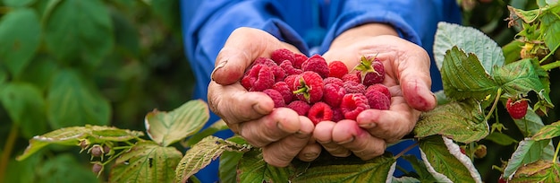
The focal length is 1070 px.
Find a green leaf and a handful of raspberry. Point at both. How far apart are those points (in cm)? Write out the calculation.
Green leaf: pixel (78, 136), depth ≈ 77.8 cm
Handful of raspberry: pixel (319, 84), depth ≈ 71.9 cm
Difference across the image ≈ 17.7 cm
Depth difference = 77.8 - 71.9 = 5.9 cm
Straight-line distance = √(difference across the image² + depth difference²) = √(17.7² + 5.9²) = 18.7 cm
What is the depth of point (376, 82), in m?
0.755
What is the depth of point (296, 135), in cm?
68.4
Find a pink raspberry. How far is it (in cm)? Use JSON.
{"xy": [258, 78], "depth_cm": 73.2}
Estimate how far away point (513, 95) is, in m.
0.728
